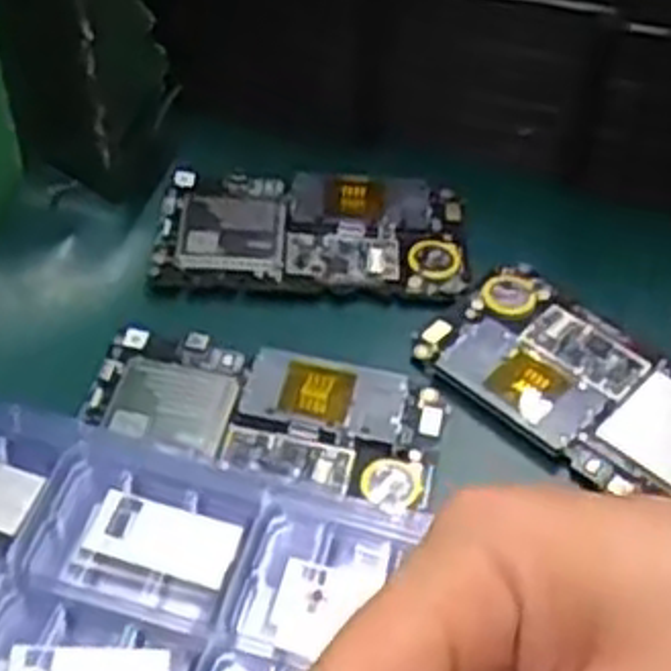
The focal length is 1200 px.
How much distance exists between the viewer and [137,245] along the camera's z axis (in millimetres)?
493

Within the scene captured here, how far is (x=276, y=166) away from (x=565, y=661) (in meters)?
0.352

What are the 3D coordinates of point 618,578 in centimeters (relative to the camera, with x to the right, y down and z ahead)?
(4.5, 3.8, 19.3)

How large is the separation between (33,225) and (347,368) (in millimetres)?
145

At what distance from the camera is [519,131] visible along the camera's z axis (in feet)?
1.669

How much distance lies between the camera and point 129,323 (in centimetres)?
45.2

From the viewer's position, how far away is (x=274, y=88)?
19.96 inches

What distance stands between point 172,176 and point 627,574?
350 mm

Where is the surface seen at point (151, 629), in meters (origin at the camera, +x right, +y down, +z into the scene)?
(-0.052, 0.082, 0.340)

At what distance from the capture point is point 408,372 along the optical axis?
0.444m

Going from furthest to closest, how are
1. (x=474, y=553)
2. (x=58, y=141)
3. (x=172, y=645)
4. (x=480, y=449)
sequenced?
(x=58, y=141) > (x=480, y=449) > (x=172, y=645) > (x=474, y=553)

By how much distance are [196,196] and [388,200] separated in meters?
0.080

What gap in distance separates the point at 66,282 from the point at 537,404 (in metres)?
0.185

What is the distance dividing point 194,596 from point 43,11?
212 mm

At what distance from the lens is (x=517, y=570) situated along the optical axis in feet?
0.645

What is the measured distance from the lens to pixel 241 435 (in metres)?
0.420

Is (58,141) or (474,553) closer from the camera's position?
(474,553)

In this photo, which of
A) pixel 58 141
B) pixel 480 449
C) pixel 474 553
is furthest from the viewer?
pixel 58 141

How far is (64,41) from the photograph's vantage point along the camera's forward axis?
0.428 m

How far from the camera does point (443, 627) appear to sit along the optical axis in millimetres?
196

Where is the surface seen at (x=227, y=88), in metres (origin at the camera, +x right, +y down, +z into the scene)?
(-0.046, -0.106, 0.507)

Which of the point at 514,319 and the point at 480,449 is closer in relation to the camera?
the point at 480,449
